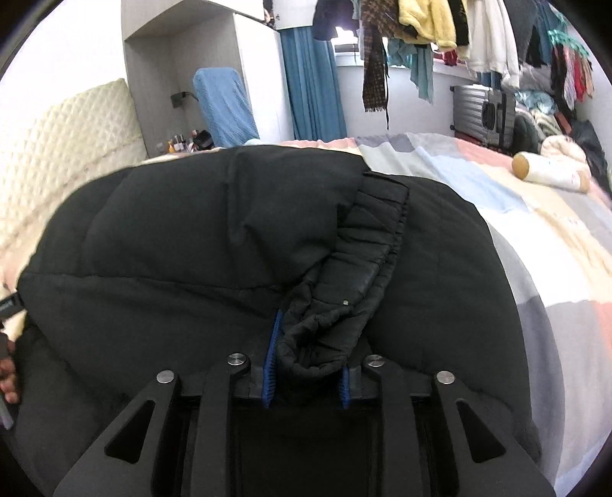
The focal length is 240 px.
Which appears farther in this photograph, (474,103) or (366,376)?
(474,103)

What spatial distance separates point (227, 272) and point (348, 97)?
1938mm

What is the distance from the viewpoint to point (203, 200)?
11.1 centimetres

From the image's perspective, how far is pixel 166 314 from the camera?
9.6 cm

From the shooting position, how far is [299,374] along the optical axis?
0.241 feet

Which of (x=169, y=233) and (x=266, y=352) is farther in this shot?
(x=169, y=233)

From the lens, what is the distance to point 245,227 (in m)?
0.10

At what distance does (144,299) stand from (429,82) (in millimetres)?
1568

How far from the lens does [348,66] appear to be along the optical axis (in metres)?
1.36

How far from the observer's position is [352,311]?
0.09m

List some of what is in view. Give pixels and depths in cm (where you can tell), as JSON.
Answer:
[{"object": "jacket", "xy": [172, 249], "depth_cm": 10.4}, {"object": "bedcover", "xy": [536, 249]}, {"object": "gathered cuff", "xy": [367, 237], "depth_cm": 10.2}, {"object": "silver suitcase", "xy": [482, 114], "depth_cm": 97.1}]

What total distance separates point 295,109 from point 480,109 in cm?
136.9

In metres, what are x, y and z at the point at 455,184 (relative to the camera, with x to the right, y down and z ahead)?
(0.256, -0.118, 0.322)

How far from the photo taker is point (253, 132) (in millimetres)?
1016

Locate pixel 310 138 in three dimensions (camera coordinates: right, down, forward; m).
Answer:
(0.052, -0.921, 1.705)

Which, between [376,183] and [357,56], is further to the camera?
[357,56]

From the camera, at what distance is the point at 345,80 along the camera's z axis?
1445 millimetres

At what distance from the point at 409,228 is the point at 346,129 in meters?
1.92
